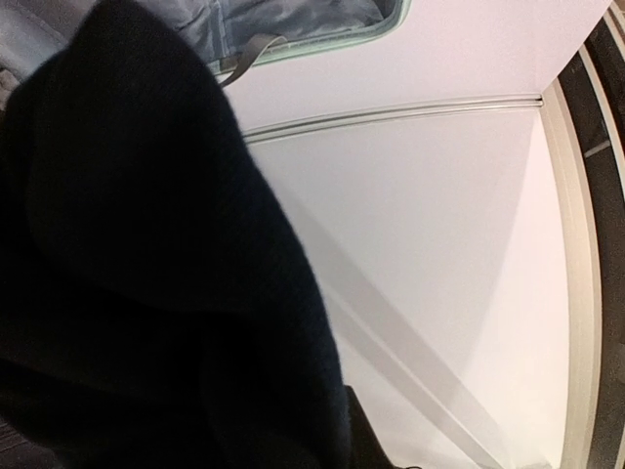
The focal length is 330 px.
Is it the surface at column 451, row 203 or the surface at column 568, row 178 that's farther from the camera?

The surface at column 568, row 178

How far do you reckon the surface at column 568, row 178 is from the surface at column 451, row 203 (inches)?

80.9 inches

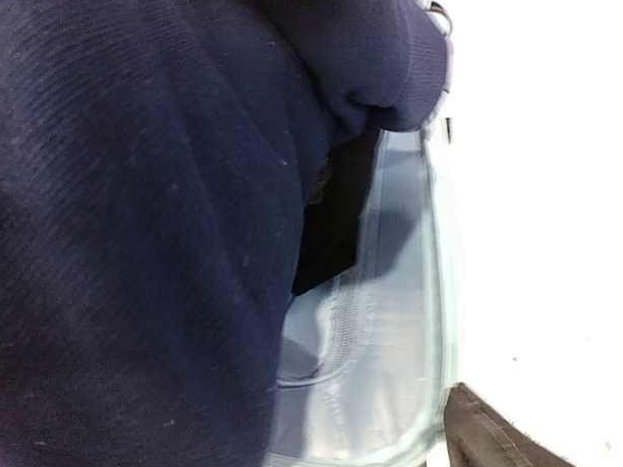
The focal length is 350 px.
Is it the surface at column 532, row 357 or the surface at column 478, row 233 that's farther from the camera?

The surface at column 478, row 233

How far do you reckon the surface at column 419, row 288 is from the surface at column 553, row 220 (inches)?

9.6 inches

